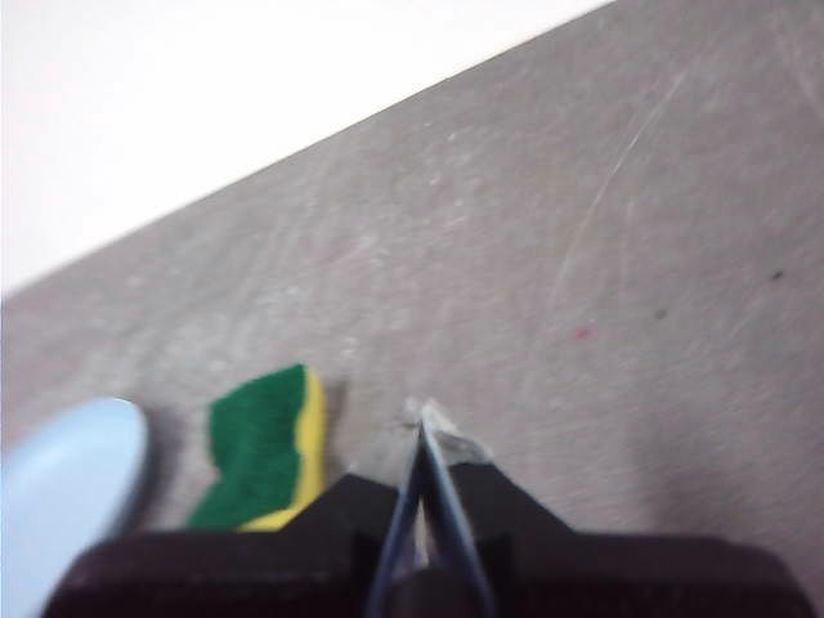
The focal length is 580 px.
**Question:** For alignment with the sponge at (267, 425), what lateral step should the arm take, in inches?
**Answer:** For the sponge at (267, 425): 3.2 in to the left.

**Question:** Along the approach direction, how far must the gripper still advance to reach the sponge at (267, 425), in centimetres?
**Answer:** 14.5 cm along the approach axis.

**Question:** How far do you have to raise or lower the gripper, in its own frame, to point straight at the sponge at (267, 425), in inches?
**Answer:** For the arm to point straight at the sponge at (267, 425), its up/down shift in the gripper's own frame is 3.7 in down.

